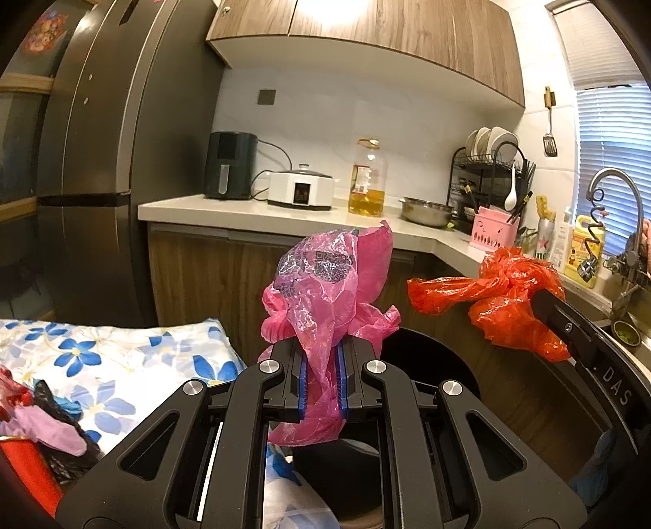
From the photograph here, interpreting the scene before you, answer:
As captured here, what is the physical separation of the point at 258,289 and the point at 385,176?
2.301 ft

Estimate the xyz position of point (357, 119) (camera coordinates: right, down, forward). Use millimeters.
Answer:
(179, -708, 1111)

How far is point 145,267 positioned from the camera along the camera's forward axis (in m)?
0.735

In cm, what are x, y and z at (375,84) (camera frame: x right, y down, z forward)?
(27.9, -92.2, 104.7)

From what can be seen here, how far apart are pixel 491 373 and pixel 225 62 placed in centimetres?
160.9

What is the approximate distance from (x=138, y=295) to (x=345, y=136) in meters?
1.156

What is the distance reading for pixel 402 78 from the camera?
3.124 feet

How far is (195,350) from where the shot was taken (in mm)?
339

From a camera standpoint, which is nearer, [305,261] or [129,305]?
[305,261]

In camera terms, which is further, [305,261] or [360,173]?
[360,173]

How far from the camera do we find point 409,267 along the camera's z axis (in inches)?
29.63

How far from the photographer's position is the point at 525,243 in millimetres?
811

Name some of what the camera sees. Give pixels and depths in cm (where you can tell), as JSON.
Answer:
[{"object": "fridge", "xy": [102, 163]}, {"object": "blue-flowered cloth", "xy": [122, 358], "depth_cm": 26.3}, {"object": "red can", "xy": [25, 464]}, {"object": "crumpled pink plastic bag", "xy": [330, 293], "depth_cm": 9.3}, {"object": "orange bag", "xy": [501, 297]}, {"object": "black trash bin", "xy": [440, 366], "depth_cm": 30.1}]

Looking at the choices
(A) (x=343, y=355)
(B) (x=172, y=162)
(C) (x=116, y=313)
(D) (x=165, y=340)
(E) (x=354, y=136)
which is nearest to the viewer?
(A) (x=343, y=355)

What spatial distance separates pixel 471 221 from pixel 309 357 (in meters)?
1.232

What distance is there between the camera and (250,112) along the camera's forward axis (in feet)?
3.544

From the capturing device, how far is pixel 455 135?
112.5 cm

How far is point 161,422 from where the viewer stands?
0.046 metres
